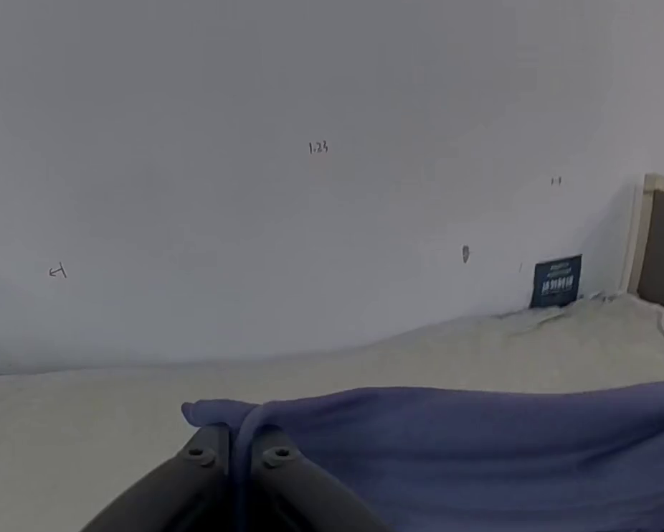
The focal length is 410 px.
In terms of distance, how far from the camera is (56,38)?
0.617 meters

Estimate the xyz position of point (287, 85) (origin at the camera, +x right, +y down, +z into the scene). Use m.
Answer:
(-0.079, -0.361, 0.761)

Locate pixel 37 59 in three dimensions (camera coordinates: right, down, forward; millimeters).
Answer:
(-599, -445, 622)

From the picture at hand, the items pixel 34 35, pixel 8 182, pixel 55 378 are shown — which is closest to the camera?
pixel 34 35

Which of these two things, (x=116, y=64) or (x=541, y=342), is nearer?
(x=116, y=64)

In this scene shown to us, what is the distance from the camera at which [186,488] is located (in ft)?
0.243

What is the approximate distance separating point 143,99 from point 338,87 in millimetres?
401

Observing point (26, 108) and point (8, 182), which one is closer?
point (26, 108)

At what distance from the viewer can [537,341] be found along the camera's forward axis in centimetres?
90.3

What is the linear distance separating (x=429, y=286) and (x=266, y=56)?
64.8cm

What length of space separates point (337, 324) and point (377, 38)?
654 millimetres

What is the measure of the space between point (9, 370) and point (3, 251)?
392mm

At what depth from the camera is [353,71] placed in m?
0.775

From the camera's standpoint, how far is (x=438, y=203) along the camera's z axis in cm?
92.1

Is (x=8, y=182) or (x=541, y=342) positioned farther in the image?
(x=541, y=342)

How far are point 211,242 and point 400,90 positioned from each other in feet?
1.717

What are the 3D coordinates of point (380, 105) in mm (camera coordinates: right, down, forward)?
(111, -332, 812)

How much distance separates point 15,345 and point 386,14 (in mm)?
1245

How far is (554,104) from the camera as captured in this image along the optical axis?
0.883 meters

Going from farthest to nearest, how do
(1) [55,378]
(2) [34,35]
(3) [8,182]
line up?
(1) [55,378] > (3) [8,182] > (2) [34,35]

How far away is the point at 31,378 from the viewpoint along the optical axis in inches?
31.91

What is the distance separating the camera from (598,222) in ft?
3.402

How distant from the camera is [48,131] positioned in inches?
27.13
